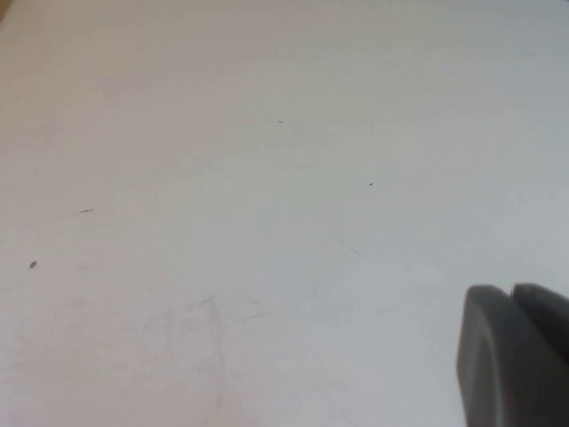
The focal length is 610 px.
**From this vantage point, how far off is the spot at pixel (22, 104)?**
455 millimeters.

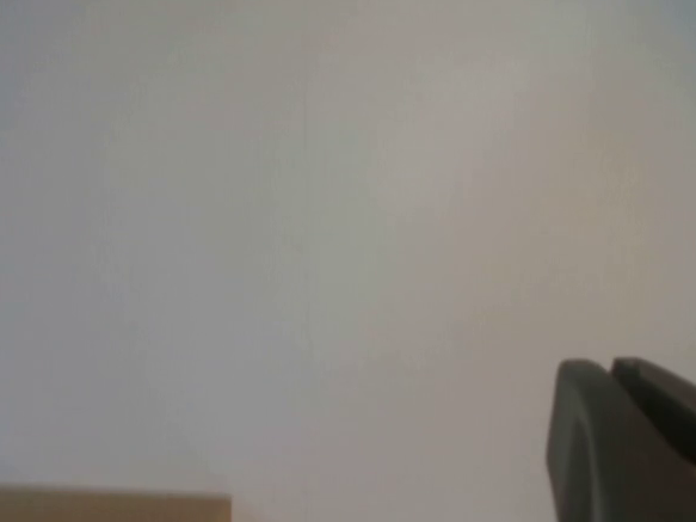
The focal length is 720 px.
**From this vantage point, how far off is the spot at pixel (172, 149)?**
623 millimeters.

